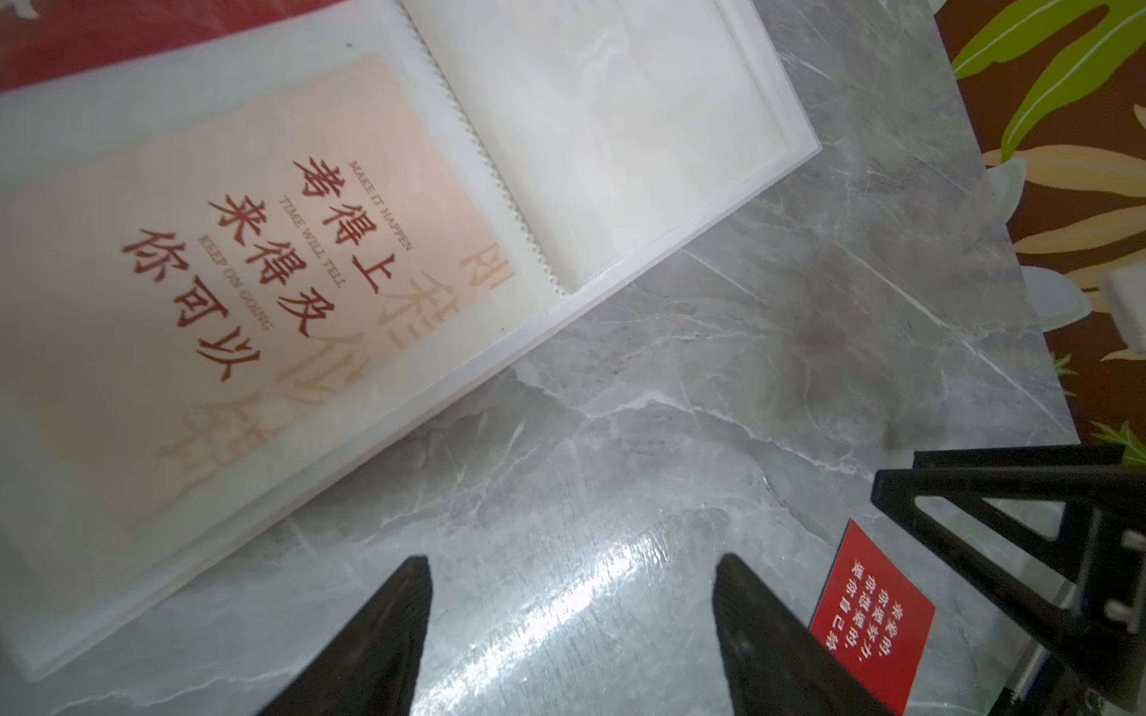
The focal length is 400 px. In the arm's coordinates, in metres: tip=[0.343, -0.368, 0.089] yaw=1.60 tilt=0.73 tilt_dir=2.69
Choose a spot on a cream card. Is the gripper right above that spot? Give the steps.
Cream card: at (216, 279)
Where the gripper would land: (498, 515)
Error right in the image ≈ -0.098 m
Error up in the image ≈ 0.079 m
Image right, in the arm's axes = (cos(yaw), sin(yaw)) = (cos(1.60), sin(1.60)) = (-0.029, 1.000)
Image up, in the arm's axes = (-sin(yaw), cos(yaw)) = (-1.000, -0.029)
Move = error right × image right + error up × image up = -0.098 × (-0.029, 1.000) + 0.079 × (-1.000, -0.029) = (-0.076, -0.100) m
Goal = tip + move = (0.343, -0.368) + (-0.076, -0.100) = (0.267, -0.468) m
Distance to move = √((-0.076)² + (-0.100)²) = 0.126 m
Lined up (within 0.02 m)? 0.126 ≥ 0.02, so no
